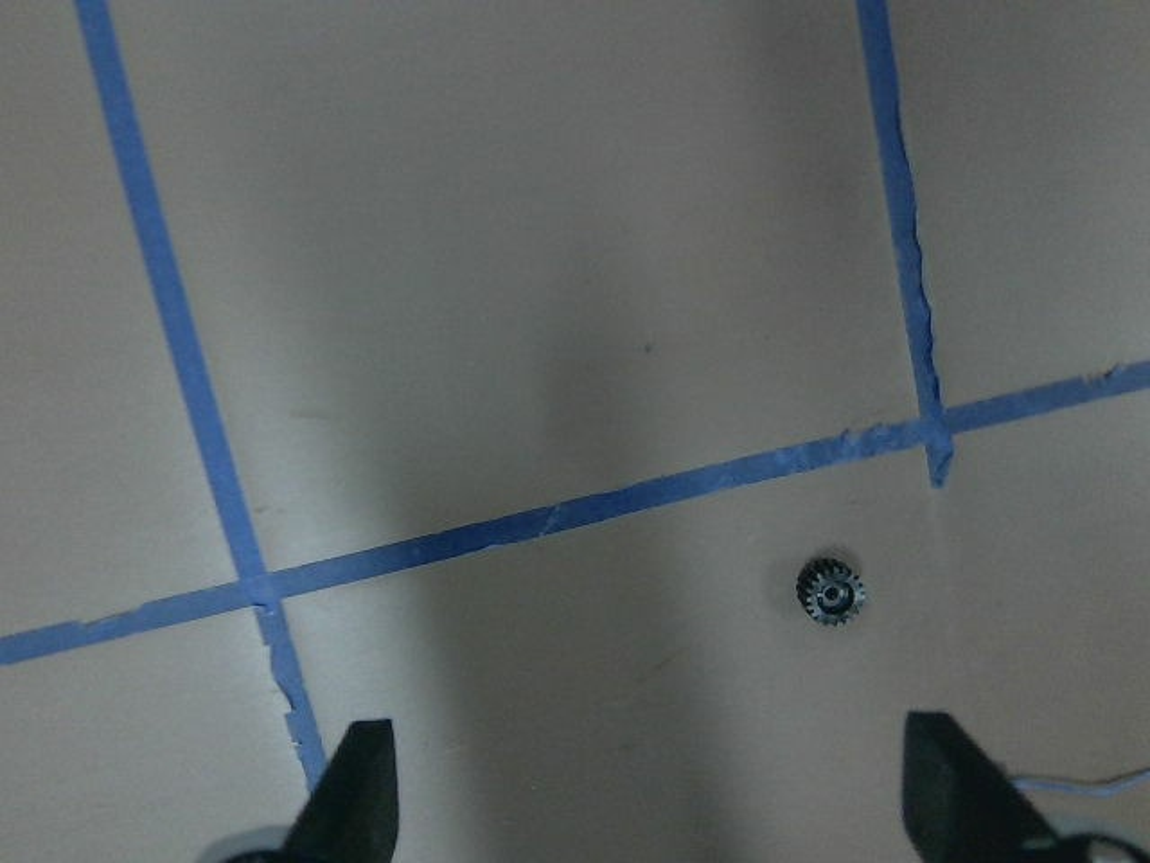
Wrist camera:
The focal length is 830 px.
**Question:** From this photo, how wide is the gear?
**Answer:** about 2.0 cm

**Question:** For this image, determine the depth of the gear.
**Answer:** about 27.5 cm

